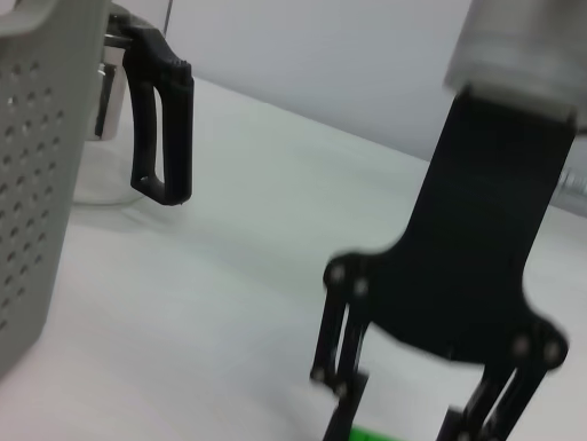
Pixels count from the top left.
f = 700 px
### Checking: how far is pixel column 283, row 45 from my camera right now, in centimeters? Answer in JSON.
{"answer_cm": 84.1}

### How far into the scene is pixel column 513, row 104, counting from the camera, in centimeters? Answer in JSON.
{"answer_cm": 23.2}

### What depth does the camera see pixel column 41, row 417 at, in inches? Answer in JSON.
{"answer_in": 11.2}

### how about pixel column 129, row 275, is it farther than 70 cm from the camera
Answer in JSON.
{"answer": false}

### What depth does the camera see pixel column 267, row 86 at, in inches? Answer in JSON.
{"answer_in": 34.0}

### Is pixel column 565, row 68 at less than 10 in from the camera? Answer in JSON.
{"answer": true}

